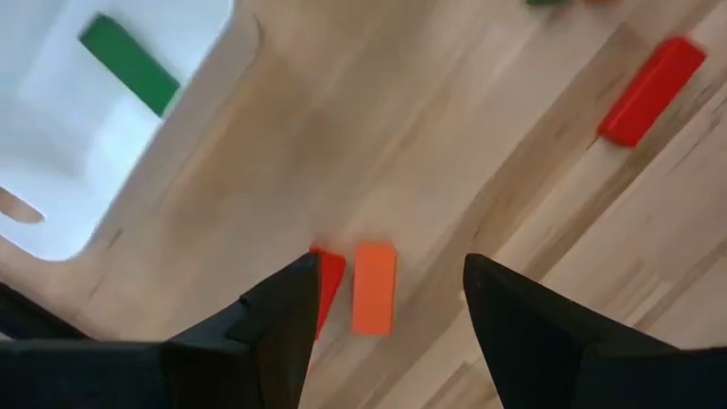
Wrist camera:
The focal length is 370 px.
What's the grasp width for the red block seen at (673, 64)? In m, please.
0.028 metres.

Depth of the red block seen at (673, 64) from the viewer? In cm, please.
24.4 centimetres.

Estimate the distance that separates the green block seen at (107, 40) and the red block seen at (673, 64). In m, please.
0.380 metres.

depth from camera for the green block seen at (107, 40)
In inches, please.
9.6 inches.

